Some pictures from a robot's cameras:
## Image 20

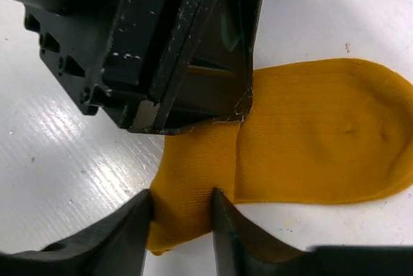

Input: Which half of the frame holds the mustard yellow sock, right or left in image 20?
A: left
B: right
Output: B
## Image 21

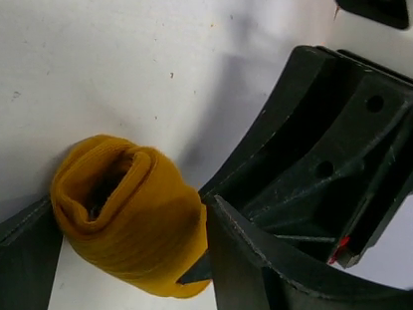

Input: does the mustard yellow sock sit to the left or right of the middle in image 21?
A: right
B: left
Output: B
